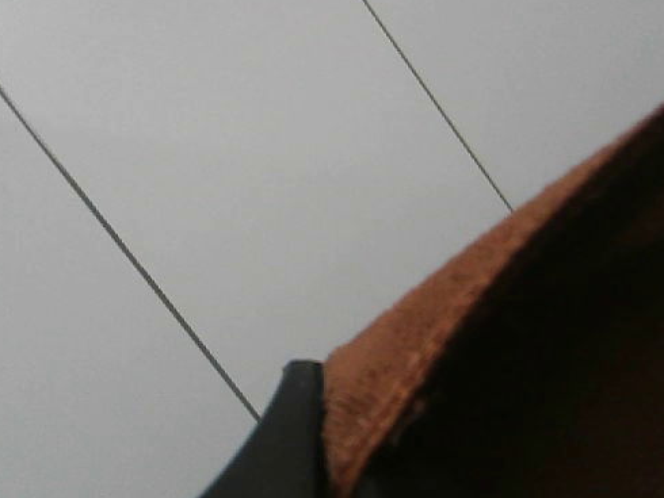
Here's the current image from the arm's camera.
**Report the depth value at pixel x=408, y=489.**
7.8 cm

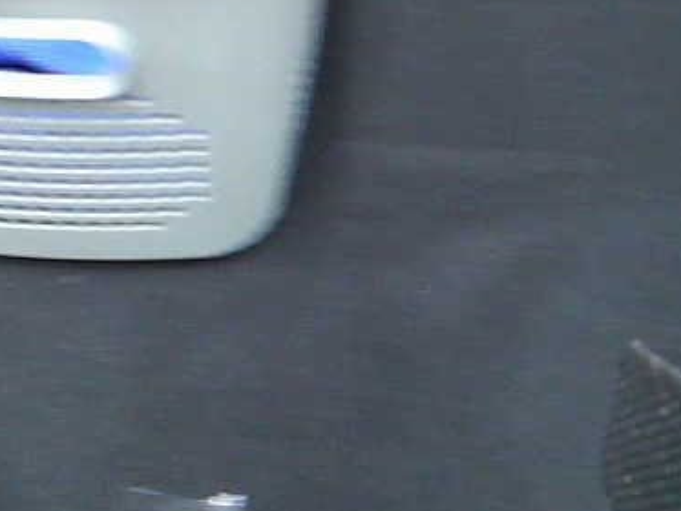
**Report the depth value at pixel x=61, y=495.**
36.4 cm

